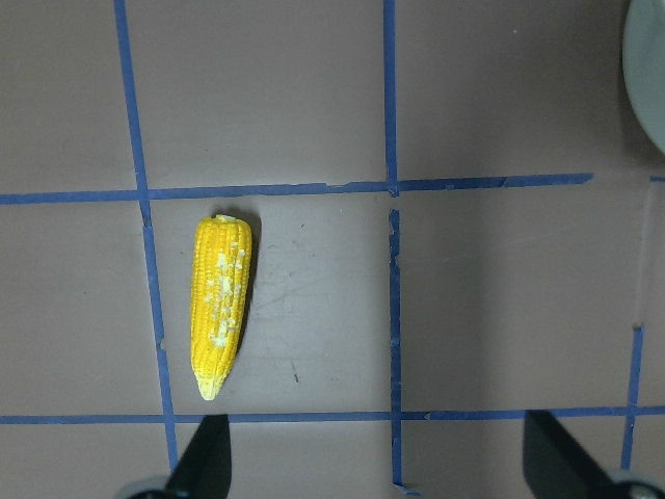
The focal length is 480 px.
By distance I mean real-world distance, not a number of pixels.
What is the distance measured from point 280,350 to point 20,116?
0.33m

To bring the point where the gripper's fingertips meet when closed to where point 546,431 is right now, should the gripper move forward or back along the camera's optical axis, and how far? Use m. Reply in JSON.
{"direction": "back", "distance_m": 0.030}

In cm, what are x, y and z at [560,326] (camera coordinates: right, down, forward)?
(22.1, 7.7, 47.4)

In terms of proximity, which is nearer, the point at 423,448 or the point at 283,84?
the point at 283,84

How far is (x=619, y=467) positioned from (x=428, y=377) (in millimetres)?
228

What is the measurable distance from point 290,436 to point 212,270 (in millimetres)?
206

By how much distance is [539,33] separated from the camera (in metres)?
0.42

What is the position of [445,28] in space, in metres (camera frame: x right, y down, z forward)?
(0.094, -0.192, 0.420)

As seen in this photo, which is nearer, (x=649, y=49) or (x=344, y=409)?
(x=649, y=49)

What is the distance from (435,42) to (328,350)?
308 mm

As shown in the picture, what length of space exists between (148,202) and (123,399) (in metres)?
0.21

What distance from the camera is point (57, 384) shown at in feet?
1.66

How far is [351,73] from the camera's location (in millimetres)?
430

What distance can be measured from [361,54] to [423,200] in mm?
142

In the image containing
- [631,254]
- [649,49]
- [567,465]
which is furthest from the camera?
[631,254]

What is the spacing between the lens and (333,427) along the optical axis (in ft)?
1.66

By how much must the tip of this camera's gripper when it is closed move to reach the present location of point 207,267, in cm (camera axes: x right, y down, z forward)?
(-12.8, -4.1, 27.1)

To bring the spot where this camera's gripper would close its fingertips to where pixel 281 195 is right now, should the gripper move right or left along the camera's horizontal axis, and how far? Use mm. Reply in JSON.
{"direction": "left", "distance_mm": 65}

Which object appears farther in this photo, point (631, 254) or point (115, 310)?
point (115, 310)

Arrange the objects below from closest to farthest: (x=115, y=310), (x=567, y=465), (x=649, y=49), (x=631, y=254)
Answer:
(x=567, y=465) < (x=649, y=49) < (x=631, y=254) < (x=115, y=310)

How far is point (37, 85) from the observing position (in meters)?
0.44

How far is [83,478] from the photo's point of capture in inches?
20.86

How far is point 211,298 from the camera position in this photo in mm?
435

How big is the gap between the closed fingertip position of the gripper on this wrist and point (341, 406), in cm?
35.7

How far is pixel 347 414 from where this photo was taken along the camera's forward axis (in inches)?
19.77

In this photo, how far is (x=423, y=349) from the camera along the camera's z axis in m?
0.48

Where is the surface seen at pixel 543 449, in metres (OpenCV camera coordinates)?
(0.056, 0.055, 0.131)
